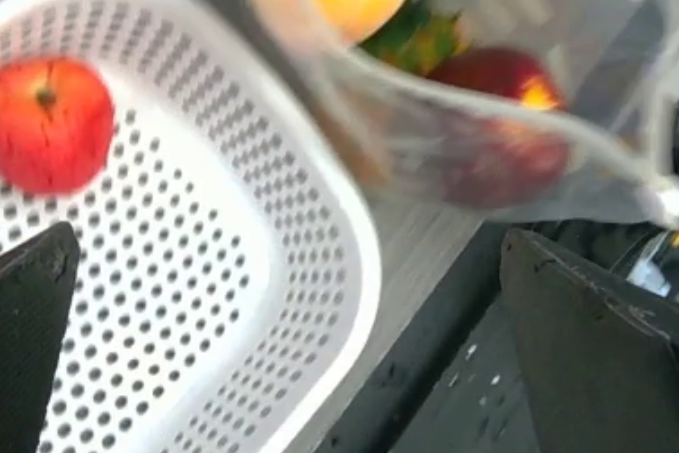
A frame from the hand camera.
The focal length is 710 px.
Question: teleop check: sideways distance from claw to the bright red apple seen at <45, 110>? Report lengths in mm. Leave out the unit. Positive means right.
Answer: -119

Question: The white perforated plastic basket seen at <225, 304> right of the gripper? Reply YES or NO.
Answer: NO.

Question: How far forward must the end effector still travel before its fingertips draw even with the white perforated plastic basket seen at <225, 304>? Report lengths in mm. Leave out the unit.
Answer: 116

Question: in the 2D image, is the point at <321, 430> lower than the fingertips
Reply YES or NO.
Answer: YES.

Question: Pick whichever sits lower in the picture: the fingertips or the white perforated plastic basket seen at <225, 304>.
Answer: The white perforated plastic basket seen at <225, 304>.

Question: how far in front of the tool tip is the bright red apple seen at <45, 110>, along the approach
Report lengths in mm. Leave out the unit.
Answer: 145

